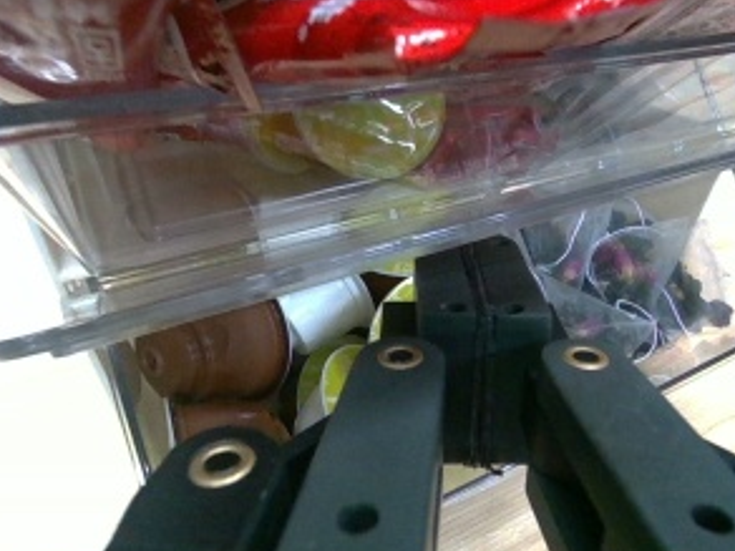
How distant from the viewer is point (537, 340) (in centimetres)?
8.6

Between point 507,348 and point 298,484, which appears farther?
point 507,348

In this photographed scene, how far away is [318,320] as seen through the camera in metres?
0.195

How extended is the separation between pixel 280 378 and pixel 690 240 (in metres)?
0.197

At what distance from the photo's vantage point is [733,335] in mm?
222

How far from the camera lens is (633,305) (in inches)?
9.33

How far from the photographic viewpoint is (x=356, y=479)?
0.056 m

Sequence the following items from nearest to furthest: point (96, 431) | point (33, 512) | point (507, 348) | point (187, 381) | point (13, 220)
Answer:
point (507, 348), point (187, 381), point (33, 512), point (96, 431), point (13, 220)

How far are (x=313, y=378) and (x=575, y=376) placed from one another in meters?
0.134

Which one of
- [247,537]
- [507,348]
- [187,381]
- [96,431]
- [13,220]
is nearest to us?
[247,537]

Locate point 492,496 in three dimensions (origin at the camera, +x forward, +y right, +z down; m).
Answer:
(0.240, 0.056, 0.100)

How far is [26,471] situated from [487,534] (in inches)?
7.46

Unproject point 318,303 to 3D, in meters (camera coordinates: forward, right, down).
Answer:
(0.193, -0.016, 0.010)

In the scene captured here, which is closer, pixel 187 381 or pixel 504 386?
pixel 504 386

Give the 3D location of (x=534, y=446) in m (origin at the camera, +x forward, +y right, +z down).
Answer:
(0.079, 0.025, 0.026)

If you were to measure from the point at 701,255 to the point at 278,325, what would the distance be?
0.196 metres

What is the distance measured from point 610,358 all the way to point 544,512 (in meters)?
0.024

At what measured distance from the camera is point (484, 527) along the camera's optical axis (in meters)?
0.231

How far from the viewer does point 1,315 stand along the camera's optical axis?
273mm

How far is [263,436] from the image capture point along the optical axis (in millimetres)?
66

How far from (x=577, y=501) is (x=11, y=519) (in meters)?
0.229

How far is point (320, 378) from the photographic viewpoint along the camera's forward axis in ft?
0.582

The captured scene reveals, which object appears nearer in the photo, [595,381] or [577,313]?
[595,381]
